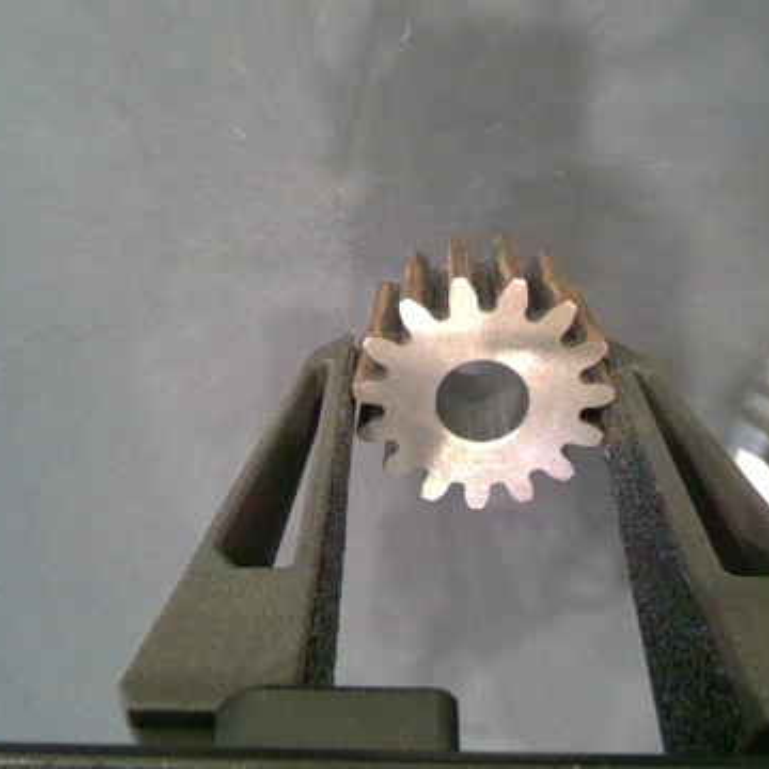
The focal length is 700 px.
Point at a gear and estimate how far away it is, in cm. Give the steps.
Pixel: (447, 344)
Edges: (366, 339), (600, 407)
Size in pixels = sqrt((600 - 366)^2 + (407 - 339)^2) = 244 px
Physical size: about 3.8 cm
Depth = focal length * physical size / size in pixels = 700 * 3.8 / 244 = 10.9 cm
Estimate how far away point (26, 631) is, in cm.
21.9
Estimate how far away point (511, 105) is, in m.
0.16
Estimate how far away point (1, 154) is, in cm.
16.3
